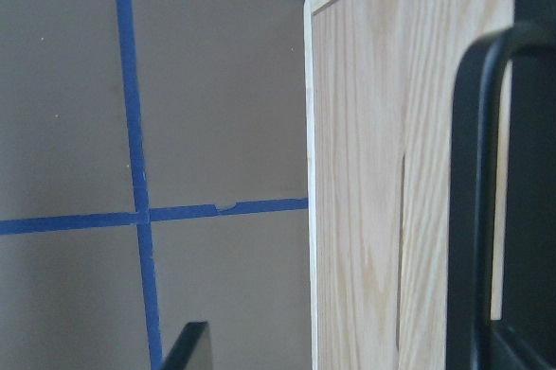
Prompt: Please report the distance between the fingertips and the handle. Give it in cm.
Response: 8.0

